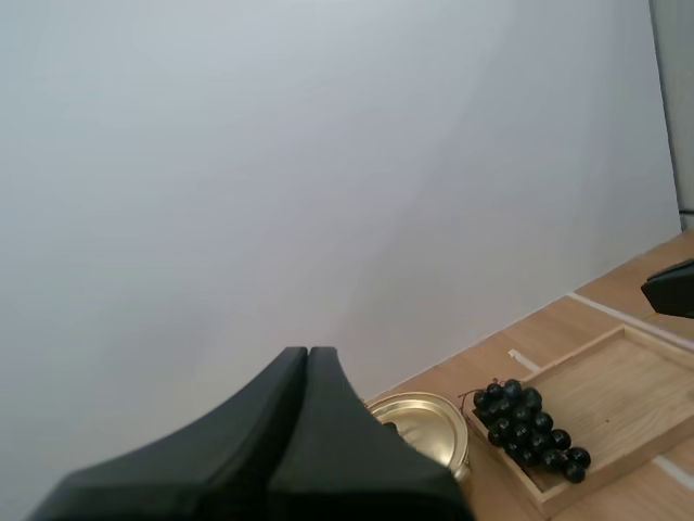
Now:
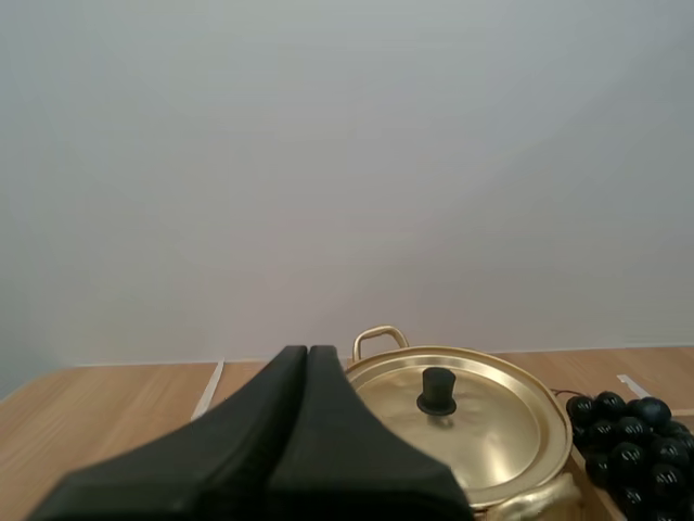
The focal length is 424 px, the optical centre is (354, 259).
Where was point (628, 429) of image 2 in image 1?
[502, 407]
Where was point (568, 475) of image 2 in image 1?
[466, 463]
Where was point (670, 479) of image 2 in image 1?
[523, 431]
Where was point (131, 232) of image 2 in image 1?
[142, 406]
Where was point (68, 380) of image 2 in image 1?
out of view
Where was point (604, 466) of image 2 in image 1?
[496, 435]
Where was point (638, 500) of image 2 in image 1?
[514, 448]
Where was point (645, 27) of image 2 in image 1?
[429, 136]
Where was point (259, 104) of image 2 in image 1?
[199, 285]
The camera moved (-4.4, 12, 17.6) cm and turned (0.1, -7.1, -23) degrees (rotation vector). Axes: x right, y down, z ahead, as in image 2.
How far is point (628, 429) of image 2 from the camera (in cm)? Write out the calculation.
Same point in image 1: (502, 407)
Lens distortion: small
Without the rotation = (502, 407) rotated by (-0.1, 7.1, 23) degrees = (488, 473)
Disparity in x = 488 - 628 = -140 px
Pixels from centre = 488 - 354 = 134 px
Depth = (focal length * move right - pixels from centre * move ahead) / disparity = (424 * (-4.4) - 134 * 17.6) / (-140) = (-1865.6 - 2358.4) / (-140) = -4224 / (-140) = 30.2 cm
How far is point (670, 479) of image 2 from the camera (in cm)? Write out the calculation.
Same point in image 1: (523, 431)
Lens distortion: small
Without the rotation = (523, 431) rotated by (-0.1, 7.1, 23) degrees = (499, 506)
Disparity in x = 499 - 670 = -171 px
Pixels from centre = 499 - 354 = 145 px
Depth = (focal length * move right - pixels from centre * move ahead) / disparity = (424 * (-4.4) - 145 * 17.6) / (-171) = (-1865.6 - 2552) / (-171) = -4417.6 / (-171) = 25.8 cm
